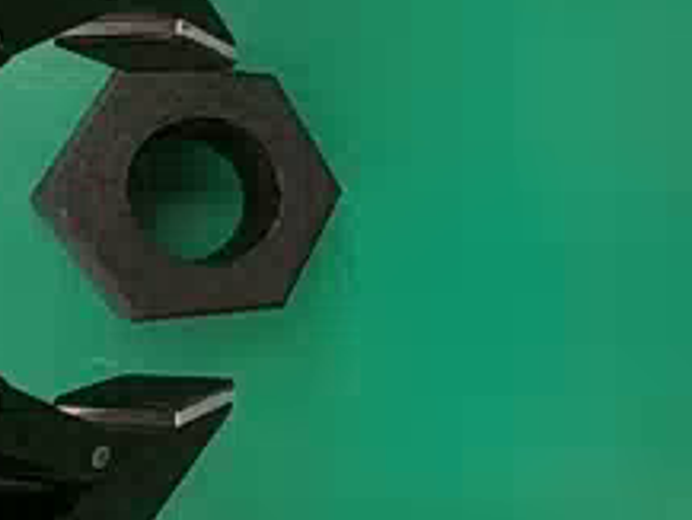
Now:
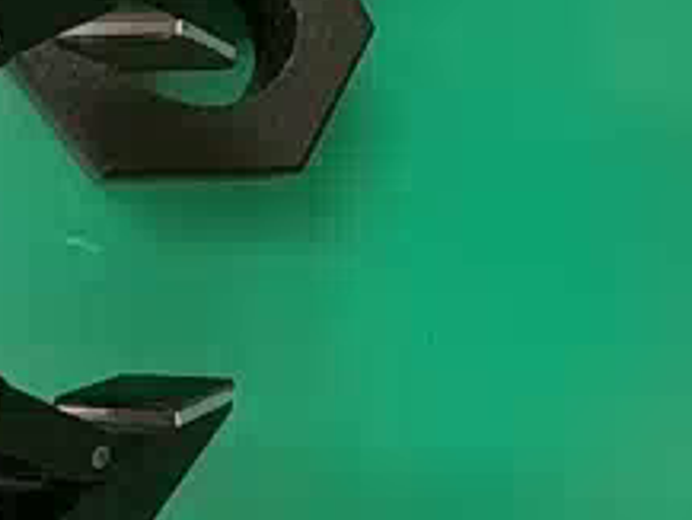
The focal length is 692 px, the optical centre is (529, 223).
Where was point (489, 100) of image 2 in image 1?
[436, 222]
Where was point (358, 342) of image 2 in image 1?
[324, 431]
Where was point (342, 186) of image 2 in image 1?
[312, 301]
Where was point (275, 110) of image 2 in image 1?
[263, 262]
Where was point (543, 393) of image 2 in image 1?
[481, 467]
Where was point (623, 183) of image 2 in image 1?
[551, 283]
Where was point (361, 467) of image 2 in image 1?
out of view
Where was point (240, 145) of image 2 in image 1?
[236, 291]
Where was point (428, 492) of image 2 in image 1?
out of view
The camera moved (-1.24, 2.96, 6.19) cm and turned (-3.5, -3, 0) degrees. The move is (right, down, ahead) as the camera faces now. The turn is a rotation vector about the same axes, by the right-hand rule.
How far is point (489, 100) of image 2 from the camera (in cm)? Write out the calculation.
Same point in image 1: (436, 222)
Lens distortion: small
Without the rotation = (436, 222) rotated by (3.5, 3, 0) degrees = (473, 180)
Parallax in y = 180 − 100 = 80 px
Pixels from centre = 180 − 223 = -43 px
Depth = (focal length × move down − pixels from centre × move ahead) / parallax = (692 × 2.96 − (-43) × 6.19) / 80 = (2048.32 − (-266.17)) / 80 = 2314.49 / 80 = 28.9 cm
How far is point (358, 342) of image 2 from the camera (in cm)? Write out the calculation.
Same point in image 1: (324, 431)
Lens distortion: small
Without the rotation = (324, 431) rotated by (3.5, 3, 0) degrees = (366, 383)
Parallax in y = 383 − 342 = 41 px
Pixels from centre = 383 − 223 = 160 px
Depth = (focal length × move down − pixels from centre × move ahead) / parallax = (692 × 2.96 − 160 × 6.19) / 41 = (2048.32 − 990.4) / 41 = 1057.92 / 41 = 25.8 cm
